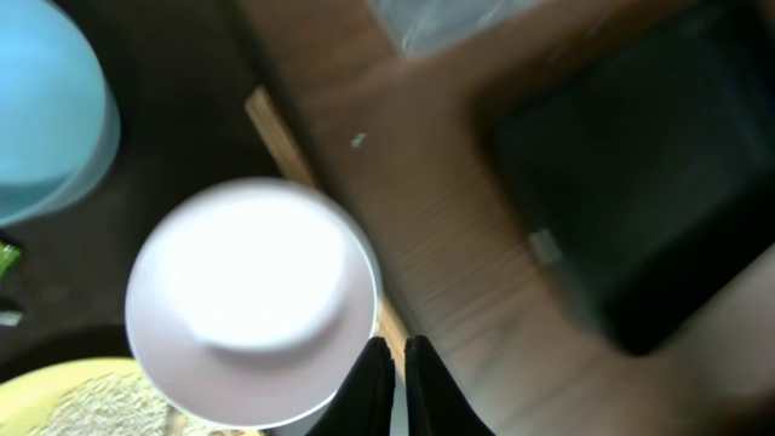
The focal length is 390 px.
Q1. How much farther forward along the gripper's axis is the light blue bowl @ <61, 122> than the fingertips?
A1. 151 mm

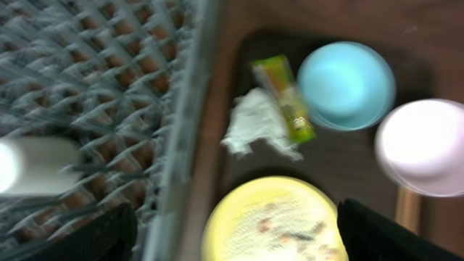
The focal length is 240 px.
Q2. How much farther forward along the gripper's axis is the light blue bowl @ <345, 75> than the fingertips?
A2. 282 mm

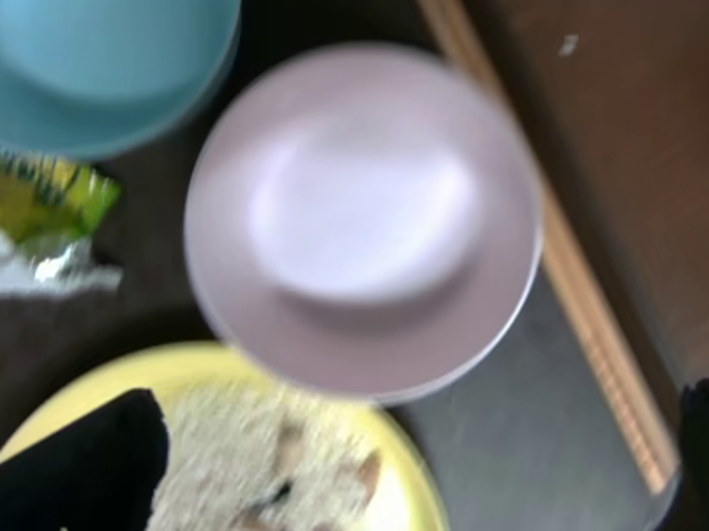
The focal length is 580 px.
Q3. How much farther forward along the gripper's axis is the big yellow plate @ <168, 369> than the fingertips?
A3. 103 mm

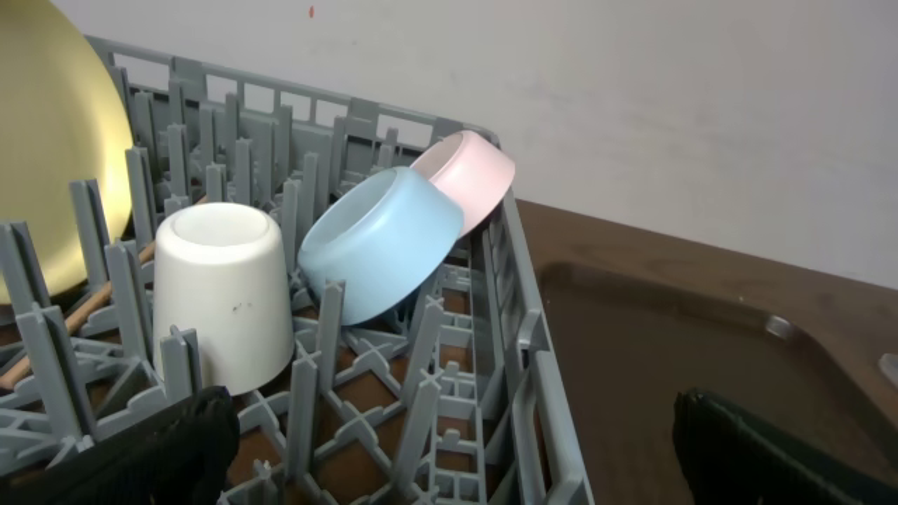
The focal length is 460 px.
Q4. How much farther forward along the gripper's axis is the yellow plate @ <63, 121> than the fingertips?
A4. 262 mm

